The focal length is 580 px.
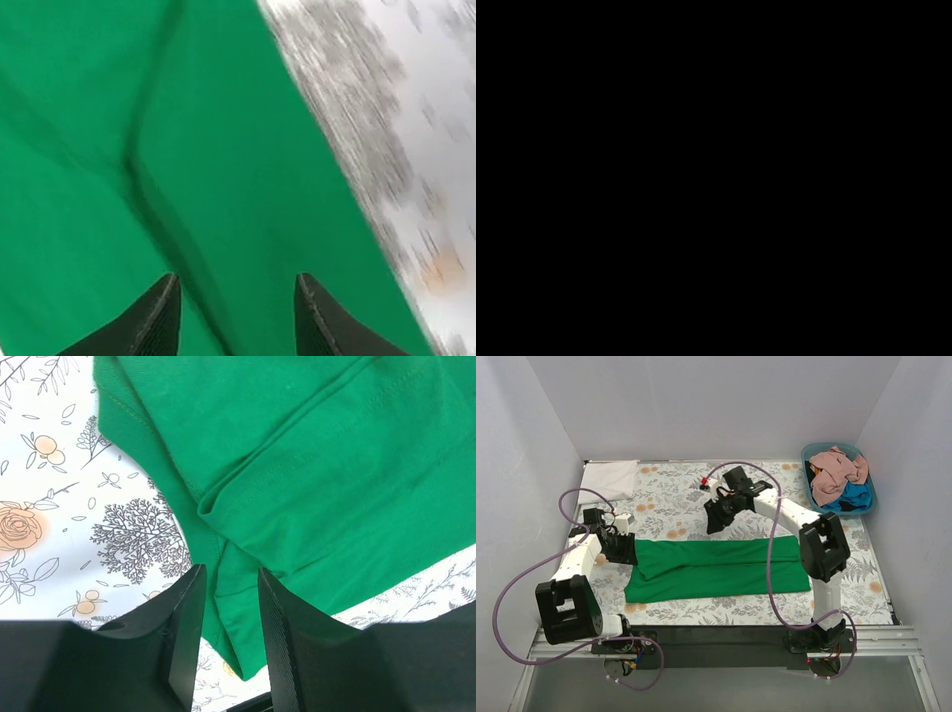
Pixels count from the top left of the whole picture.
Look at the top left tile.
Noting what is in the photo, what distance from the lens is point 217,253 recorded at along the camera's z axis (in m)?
0.252

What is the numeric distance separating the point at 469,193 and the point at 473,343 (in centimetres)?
5.8

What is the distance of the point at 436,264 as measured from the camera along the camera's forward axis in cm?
22.0

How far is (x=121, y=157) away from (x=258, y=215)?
0.069 metres

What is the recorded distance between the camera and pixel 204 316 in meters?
0.257

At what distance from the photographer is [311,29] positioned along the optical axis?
234 millimetres

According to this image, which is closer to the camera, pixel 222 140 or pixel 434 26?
pixel 434 26

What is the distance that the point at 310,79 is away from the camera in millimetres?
236

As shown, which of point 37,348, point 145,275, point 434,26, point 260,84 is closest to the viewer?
point 434,26

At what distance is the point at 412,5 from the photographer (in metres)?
0.217

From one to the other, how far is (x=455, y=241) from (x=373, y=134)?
0.052 m

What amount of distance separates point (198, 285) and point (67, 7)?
0.136 metres

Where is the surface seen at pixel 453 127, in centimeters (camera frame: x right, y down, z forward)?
(8.0, -1.9, 21.4)

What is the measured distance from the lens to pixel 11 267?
302mm

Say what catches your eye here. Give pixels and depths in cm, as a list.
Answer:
- green t-shirt (37, 75): 25.8 cm

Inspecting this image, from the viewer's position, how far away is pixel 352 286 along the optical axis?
0.756 ft

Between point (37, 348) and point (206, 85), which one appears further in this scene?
point (37, 348)

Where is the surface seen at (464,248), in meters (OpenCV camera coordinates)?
(0.086, 0.027, 0.215)
